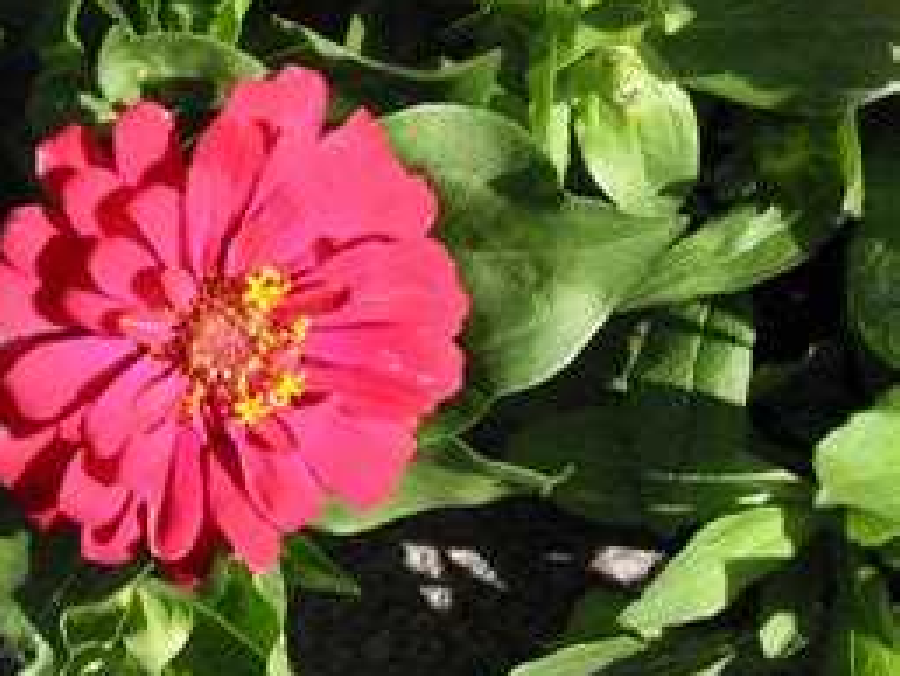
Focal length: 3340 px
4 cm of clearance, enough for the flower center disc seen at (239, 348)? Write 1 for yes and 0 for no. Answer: 1
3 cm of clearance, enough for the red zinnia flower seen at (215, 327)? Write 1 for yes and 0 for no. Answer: 0
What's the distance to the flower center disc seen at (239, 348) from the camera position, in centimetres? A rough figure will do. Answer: The depth is 43 cm.
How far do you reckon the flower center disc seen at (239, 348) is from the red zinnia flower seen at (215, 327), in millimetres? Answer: ~4 mm
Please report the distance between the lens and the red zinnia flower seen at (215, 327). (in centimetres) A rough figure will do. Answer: Estimated at 43 cm.
